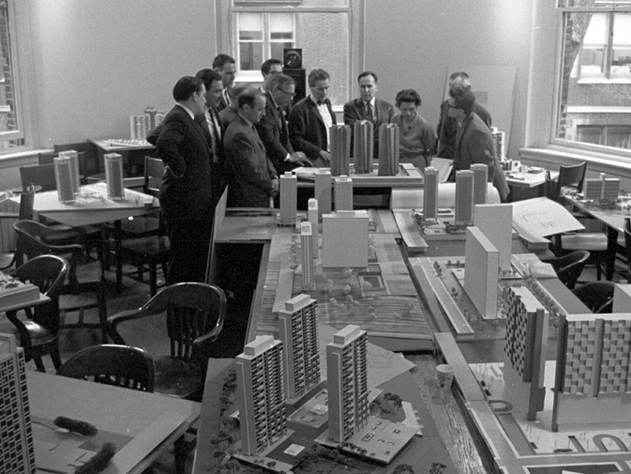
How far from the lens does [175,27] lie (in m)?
8.99

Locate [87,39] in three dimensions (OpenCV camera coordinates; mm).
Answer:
(-2467, -2132, 8736)

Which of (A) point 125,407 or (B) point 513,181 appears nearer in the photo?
(A) point 125,407

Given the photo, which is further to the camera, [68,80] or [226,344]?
[68,80]

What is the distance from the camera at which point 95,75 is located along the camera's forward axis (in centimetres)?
883

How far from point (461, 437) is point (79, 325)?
385cm

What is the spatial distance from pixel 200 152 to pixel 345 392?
3528 millimetres

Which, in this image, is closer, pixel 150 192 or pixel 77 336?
pixel 77 336

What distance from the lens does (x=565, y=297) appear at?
3.81 m

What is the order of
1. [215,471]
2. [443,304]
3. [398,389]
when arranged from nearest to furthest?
[215,471] → [398,389] → [443,304]

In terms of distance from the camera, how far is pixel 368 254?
450 centimetres

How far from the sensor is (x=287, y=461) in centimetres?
238

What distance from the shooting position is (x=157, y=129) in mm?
6368

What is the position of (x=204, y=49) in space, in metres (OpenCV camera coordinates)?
(-1.24, -2.11, 9.07)

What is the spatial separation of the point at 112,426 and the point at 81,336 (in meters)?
3.18

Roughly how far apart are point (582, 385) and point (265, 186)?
3588 mm

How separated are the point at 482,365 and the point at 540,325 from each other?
51 centimetres

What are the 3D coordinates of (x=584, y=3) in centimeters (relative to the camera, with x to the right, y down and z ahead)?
(290, -251, 869)

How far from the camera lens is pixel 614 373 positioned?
8.43 ft

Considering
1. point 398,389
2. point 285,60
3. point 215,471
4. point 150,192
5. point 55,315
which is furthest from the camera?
point 285,60

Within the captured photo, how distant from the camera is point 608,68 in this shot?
8662 mm

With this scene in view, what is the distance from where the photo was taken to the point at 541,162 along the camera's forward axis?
29.4 ft

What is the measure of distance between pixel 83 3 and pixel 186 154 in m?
3.91
